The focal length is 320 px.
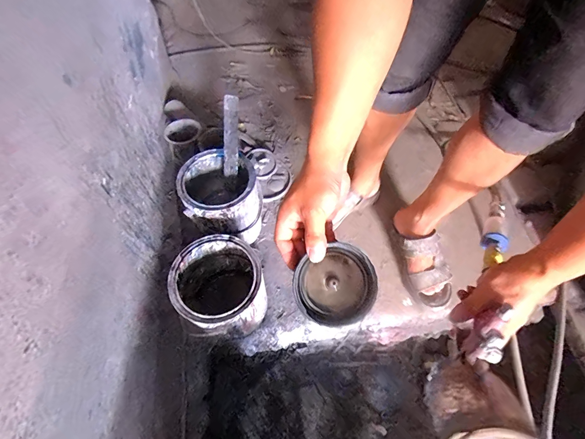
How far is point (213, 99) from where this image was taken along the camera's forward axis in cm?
113.8

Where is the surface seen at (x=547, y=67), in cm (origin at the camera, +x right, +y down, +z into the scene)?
(35.3, -21.1, 44.2)

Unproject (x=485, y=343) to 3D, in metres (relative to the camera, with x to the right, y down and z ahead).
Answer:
(0.223, 0.143, 0.369)

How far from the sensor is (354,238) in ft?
2.936

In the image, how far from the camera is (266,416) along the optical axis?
0.839 m

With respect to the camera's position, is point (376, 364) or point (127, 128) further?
point (376, 364)

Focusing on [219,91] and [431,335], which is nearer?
[431,335]

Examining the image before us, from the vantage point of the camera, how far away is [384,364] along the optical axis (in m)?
0.896

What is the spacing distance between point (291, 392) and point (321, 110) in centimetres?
77.3

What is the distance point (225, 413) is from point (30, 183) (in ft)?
2.416

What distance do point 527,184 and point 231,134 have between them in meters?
0.855

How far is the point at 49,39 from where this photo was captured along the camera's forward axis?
0.456 metres

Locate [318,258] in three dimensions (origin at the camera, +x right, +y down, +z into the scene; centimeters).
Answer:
(3.0, 4.6, 37.4)

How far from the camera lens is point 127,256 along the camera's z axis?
0.602 m

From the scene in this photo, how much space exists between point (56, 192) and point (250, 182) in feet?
1.147

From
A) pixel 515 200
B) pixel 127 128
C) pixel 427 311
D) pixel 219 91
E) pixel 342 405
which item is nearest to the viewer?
pixel 127 128

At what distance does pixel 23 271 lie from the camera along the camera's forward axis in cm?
32.5

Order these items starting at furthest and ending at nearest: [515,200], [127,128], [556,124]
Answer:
[515,200] → [127,128] → [556,124]

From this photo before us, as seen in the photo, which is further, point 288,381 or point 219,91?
point 219,91

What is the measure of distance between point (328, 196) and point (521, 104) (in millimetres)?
350

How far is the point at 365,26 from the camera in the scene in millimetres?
312

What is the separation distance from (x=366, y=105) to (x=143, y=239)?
54.8 cm

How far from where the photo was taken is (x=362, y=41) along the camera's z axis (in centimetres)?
32.0
